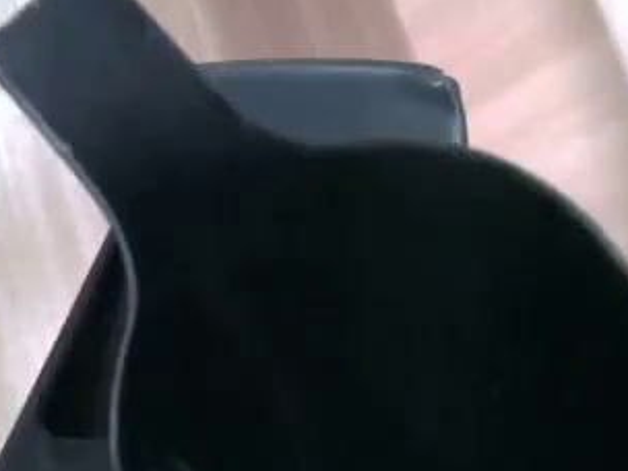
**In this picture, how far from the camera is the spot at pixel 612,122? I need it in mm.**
~513mm

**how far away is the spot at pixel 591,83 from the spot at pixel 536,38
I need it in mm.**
~59mm

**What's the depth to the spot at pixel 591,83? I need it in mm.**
~524mm

